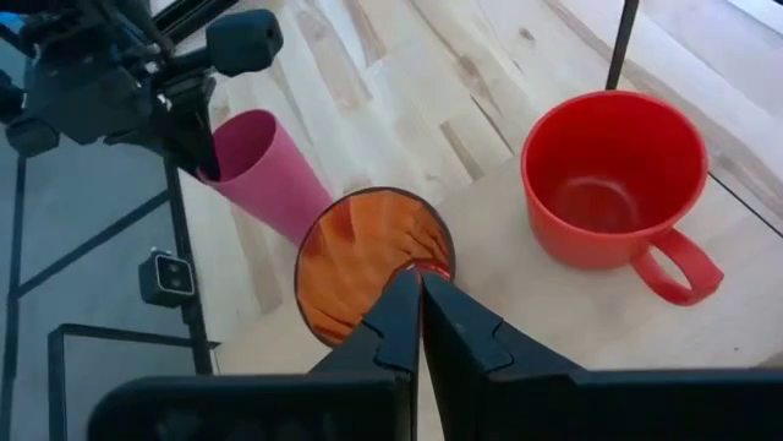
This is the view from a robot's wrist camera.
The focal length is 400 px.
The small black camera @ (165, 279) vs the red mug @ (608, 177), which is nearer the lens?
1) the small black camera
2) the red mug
2) the red mug
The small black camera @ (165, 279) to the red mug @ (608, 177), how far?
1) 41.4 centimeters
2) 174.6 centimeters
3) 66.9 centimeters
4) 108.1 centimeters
1) 41.4 centimeters
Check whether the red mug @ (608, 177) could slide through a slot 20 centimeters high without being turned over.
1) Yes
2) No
1) Yes
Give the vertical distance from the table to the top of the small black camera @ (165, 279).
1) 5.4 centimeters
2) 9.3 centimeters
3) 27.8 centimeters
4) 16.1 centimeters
1) 5.4 centimeters
